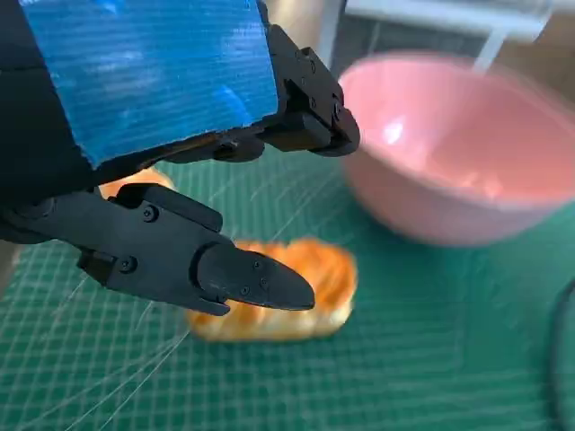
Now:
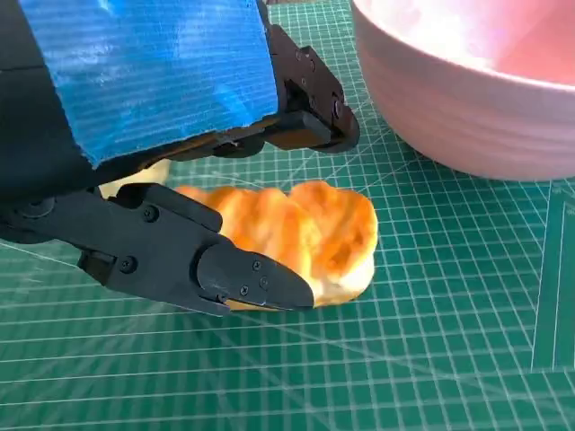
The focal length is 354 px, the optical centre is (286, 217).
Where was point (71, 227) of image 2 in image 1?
on the gripper
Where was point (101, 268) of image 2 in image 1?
on the gripper
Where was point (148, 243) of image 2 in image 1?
on the gripper
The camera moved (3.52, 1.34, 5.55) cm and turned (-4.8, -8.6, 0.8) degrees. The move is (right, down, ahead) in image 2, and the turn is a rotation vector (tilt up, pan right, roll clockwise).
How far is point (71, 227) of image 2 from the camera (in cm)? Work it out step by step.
Same point in image 1: it moves with the camera, so can't triangulate
Estimated depth ≈ 7.0 cm
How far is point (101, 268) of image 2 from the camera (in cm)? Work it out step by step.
Same point in image 1: it moves with the camera, so can't triangulate
Estimated depth ≈ 7.9 cm
